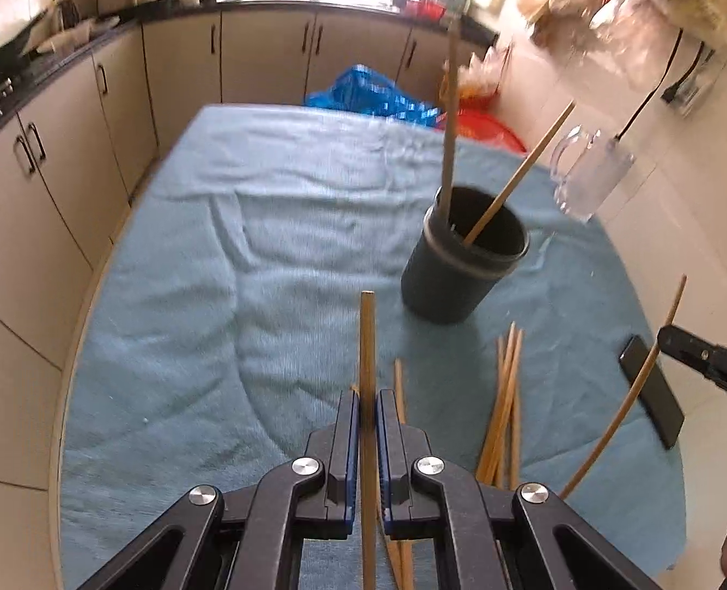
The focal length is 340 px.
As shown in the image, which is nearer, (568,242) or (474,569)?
(474,569)

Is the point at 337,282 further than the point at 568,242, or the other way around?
the point at 568,242

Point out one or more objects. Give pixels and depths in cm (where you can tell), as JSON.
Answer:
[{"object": "light blue towel-like cloth", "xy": [240, 256], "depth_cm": 29.6}, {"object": "dark cylindrical utensil holder", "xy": [458, 272], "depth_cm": 24.0}, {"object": "clear glass mug", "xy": [588, 179]}, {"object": "loose bamboo chopsticks", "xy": [504, 403], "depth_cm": 25.9}]

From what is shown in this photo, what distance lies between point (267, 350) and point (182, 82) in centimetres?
146.4

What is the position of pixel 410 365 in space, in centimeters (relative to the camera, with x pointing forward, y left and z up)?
(27.3, -3.9, -5.9)

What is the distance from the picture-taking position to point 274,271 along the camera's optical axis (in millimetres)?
295

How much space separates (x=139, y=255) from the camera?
0.272 meters

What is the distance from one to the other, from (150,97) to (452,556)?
1732mm

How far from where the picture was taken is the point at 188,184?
1.094 feet

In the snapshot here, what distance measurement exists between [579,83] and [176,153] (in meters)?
0.951

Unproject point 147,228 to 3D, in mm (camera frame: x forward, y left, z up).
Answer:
(290, 223, 72)

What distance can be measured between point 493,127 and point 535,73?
290 mm

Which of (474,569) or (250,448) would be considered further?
(250,448)

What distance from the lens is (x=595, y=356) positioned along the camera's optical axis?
326 millimetres

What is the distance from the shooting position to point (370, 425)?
0.110 metres

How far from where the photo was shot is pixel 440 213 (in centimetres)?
22.8

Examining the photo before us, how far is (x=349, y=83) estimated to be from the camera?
0.776 m

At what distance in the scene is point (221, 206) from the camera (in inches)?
12.79
